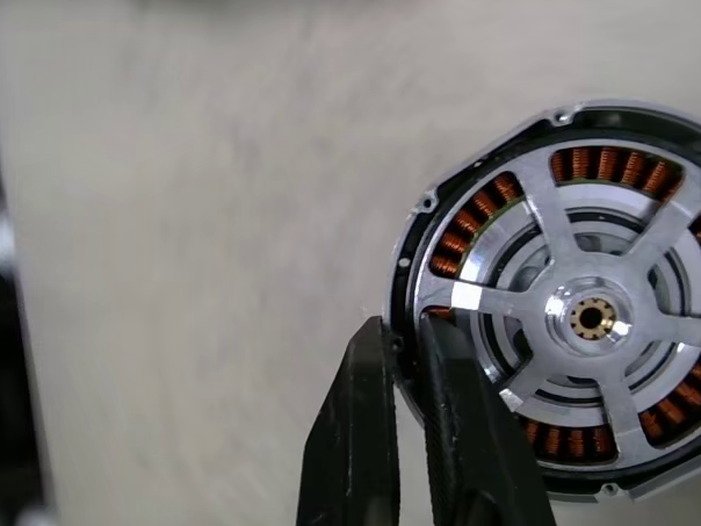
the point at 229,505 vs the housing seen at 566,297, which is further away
point at 229,505
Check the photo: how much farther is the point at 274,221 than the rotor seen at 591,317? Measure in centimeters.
8.7
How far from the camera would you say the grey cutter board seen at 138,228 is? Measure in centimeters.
not in the image
